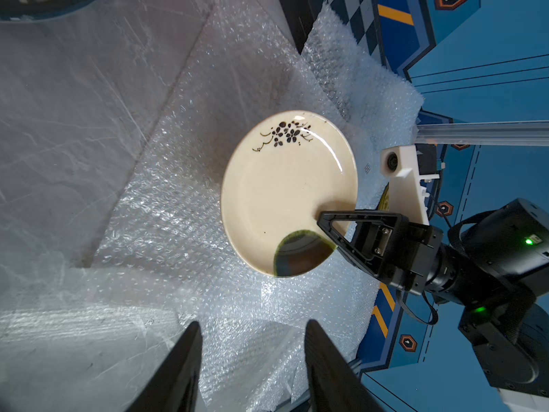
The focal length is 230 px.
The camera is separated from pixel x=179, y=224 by 23.3 cm.
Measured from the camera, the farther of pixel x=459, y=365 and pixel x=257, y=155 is pixel x=459, y=365.
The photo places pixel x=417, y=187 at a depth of 26.2 cm.
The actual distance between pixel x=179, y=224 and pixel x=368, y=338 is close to 79.8 cm.
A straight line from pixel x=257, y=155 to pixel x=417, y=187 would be 18.0 cm long.
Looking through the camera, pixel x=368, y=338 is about 79.6 cm away.
